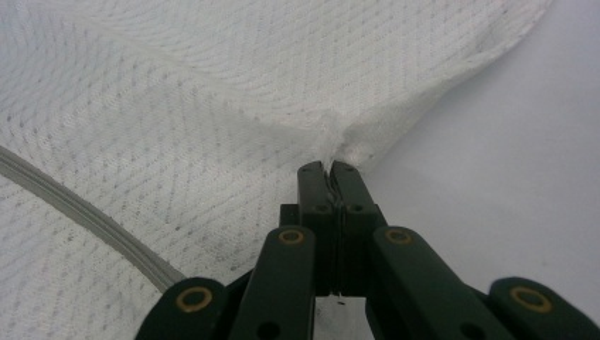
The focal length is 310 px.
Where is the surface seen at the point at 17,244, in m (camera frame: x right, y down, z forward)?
(-0.109, 0.029, 0.118)

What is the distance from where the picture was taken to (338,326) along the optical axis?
11.0 centimetres

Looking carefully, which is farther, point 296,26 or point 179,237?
point 296,26

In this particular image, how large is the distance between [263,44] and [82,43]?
0.090 m

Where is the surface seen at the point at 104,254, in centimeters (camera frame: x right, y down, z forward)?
(-7.3, 3.1, 11.4)

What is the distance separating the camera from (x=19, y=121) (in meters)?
0.141

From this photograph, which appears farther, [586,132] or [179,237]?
[586,132]

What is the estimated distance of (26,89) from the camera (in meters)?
0.151

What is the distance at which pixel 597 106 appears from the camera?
0.466 feet

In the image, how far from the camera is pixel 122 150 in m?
0.135

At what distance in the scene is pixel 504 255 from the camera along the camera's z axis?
12.9 cm

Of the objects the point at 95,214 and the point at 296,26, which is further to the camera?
the point at 296,26

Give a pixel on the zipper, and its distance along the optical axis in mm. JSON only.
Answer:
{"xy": [77, 208], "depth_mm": 123}

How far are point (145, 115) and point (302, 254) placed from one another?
4.33 inches

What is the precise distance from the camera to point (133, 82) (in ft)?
0.466

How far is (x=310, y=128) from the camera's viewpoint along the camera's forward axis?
0.412 feet

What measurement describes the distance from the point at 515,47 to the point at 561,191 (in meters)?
0.073
